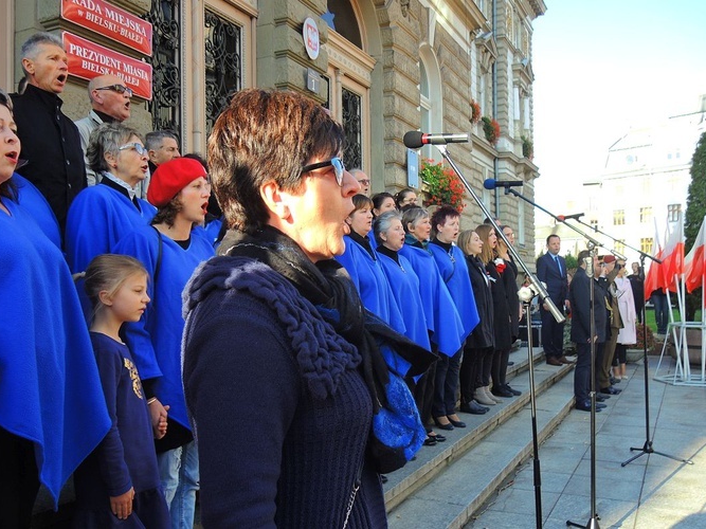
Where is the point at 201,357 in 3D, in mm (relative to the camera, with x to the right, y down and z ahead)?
(-288, 176, 1202)

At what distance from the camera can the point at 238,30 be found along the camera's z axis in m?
7.37

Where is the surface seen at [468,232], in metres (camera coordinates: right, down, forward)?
(1.32, -0.37, 7.17)

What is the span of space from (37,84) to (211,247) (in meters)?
1.20

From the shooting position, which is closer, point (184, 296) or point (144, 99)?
point (184, 296)

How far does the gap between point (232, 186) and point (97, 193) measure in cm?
181

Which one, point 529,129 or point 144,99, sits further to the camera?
point 529,129

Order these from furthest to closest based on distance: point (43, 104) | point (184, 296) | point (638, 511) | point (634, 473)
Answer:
1. point (634, 473)
2. point (638, 511)
3. point (43, 104)
4. point (184, 296)

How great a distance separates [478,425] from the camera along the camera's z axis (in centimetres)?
615

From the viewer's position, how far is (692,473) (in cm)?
574

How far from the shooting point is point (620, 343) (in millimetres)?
10771

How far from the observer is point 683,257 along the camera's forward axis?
10818 mm

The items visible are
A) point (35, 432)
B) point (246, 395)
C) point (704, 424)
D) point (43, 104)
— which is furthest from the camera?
point (704, 424)

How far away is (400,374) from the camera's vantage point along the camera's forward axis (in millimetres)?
1530

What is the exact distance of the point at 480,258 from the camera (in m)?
7.28

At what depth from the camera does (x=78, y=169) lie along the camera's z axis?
3293mm

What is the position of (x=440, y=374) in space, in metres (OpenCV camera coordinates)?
(0.83, 1.03, 5.91)

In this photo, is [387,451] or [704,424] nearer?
[387,451]

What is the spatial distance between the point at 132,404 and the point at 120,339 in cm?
32

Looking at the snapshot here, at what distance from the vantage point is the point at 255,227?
1.42 m

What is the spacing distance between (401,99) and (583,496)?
7517mm

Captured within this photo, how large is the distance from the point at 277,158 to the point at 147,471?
175 cm

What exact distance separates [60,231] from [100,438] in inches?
51.2
